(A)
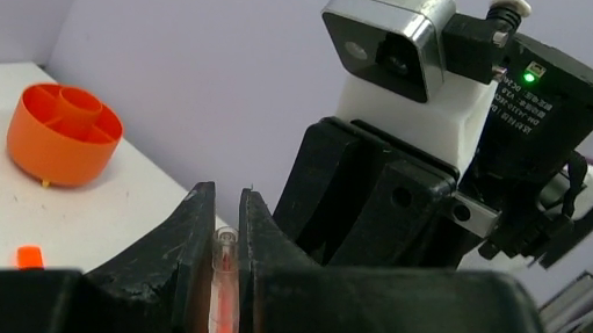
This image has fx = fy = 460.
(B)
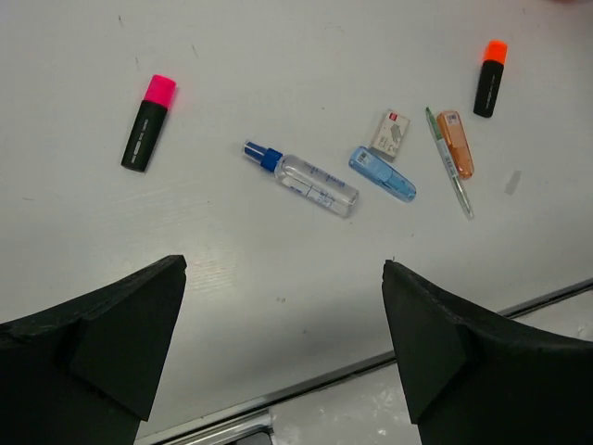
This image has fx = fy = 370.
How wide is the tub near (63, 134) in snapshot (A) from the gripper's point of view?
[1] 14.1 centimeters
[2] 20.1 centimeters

[1] 14.1 centimeters

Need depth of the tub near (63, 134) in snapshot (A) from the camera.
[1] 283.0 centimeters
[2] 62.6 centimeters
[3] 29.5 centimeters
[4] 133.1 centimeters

[2] 62.6 centimeters

